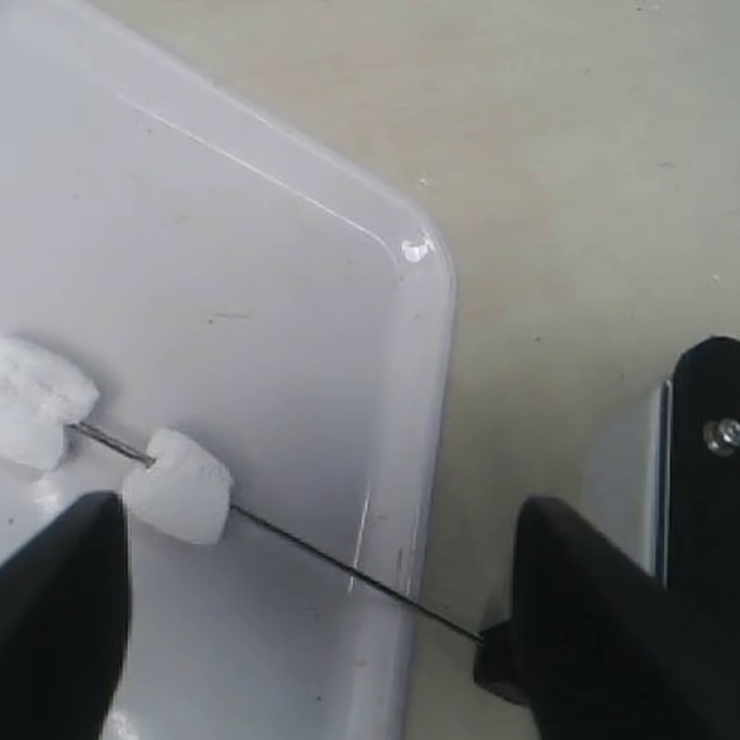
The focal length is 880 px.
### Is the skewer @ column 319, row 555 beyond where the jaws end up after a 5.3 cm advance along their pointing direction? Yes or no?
Yes.

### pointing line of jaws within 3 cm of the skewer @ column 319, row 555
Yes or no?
No.

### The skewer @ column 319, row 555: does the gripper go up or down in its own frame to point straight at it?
Down.

